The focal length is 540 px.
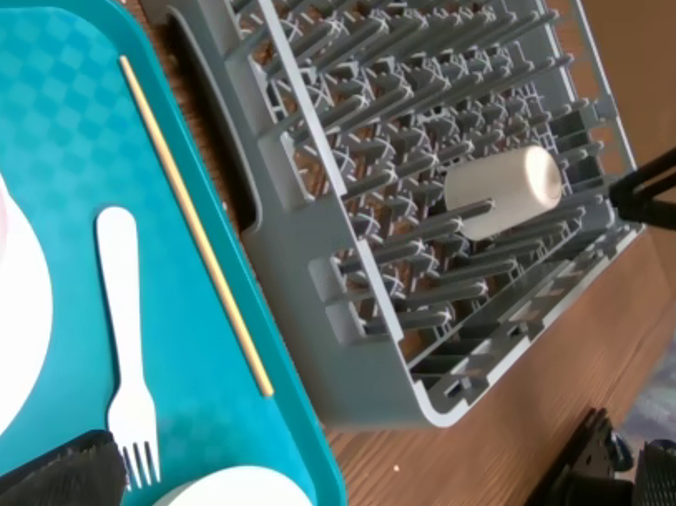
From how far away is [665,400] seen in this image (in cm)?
94.8

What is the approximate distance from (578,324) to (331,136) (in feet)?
1.396

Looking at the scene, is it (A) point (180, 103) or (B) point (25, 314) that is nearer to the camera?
(B) point (25, 314)

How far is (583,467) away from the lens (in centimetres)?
57.2

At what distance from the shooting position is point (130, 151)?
1.141 feet

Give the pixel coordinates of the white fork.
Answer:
(120, 342)

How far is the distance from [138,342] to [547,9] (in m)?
0.595

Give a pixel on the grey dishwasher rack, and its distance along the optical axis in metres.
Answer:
(396, 350), 0.327 metres

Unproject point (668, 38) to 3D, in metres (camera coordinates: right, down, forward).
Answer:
(0.498, -0.323, 0.779)

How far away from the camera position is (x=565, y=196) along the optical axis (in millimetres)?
655

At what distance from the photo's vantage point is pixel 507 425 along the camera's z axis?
534 mm

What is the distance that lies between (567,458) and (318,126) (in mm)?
483

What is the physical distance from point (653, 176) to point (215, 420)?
310 millimetres

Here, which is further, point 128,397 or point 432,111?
point 432,111

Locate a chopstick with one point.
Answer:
(195, 226)

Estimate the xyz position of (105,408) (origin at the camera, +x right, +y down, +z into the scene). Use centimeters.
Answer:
(-12.9, 8.7, 30.7)

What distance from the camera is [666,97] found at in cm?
80.1

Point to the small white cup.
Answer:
[502, 184]

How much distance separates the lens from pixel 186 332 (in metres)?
0.346

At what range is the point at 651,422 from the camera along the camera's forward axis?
38.37 inches

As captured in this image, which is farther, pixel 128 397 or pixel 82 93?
pixel 82 93
